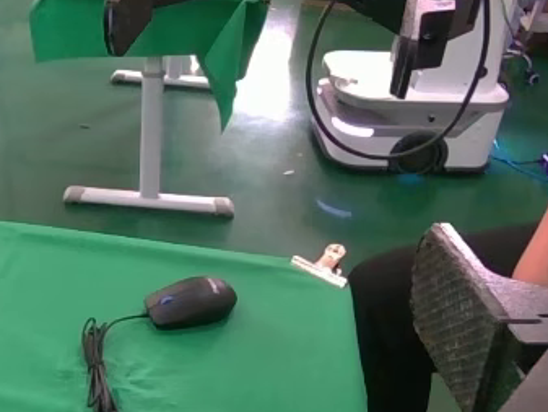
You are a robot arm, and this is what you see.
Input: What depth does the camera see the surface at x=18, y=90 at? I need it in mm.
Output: 2859mm
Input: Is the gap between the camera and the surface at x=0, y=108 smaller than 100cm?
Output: no
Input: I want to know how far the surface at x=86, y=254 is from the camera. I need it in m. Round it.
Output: 0.88m
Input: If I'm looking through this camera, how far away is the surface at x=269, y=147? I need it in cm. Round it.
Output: 266cm
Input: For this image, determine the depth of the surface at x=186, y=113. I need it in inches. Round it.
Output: 110in
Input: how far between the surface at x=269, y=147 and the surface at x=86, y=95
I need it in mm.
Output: 838mm
